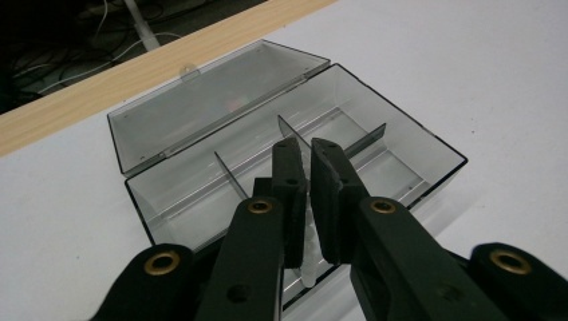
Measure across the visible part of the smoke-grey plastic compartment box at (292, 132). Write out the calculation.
Real size ≈ 19.8 cm
Endpoints: (121, 168), (401, 110)
Size in the image = sqrt((401 - 121)^2 + (168 - 110)^2) = 286 px
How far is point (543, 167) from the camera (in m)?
0.22
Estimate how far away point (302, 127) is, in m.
0.25
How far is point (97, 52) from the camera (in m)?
1.34
